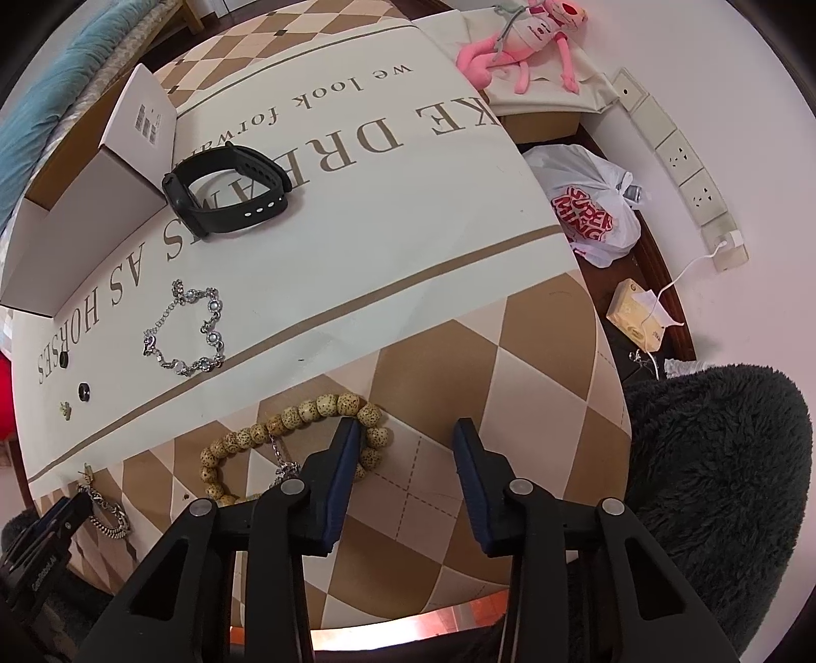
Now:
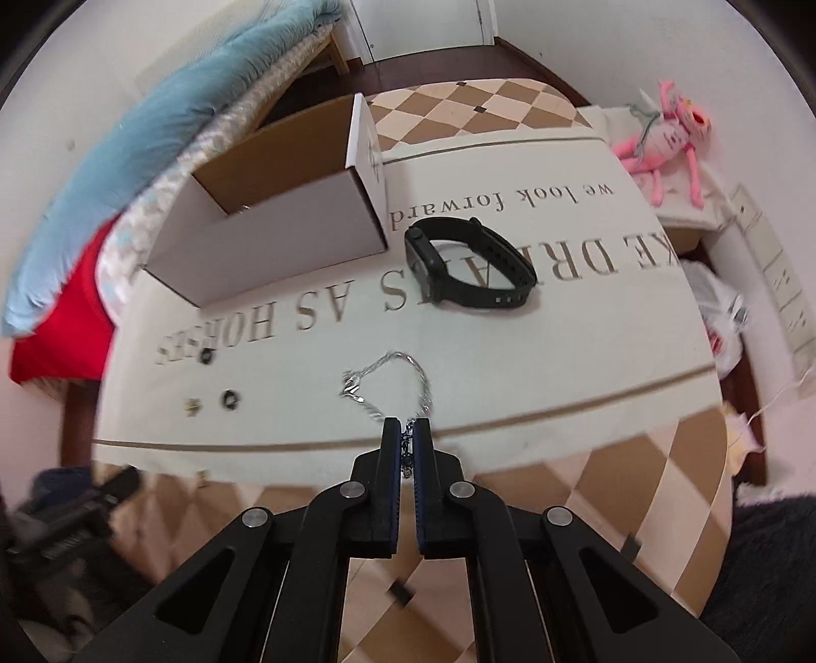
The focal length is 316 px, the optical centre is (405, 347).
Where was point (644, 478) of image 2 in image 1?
[467, 374]
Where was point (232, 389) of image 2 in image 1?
[82, 382]
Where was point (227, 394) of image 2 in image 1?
[81, 388]
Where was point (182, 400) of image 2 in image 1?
[59, 408]
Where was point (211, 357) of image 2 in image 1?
[67, 359]
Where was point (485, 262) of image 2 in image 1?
[250, 180]
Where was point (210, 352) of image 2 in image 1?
[66, 355]
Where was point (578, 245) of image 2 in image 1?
[353, 131]
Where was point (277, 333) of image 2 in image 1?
[101, 315]
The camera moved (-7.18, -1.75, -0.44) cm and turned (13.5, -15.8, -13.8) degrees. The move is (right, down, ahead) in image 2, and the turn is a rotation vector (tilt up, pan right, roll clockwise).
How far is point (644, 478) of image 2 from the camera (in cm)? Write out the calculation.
Same point in image 1: (467, 374)
Lens distortion: too large to triangulate
Depth by eye ≈ 11.9 cm
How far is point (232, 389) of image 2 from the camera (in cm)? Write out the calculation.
Same point in image 1: (82, 382)
Lens distortion: too large to triangulate
Depth by eye ≈ 19.4 cm
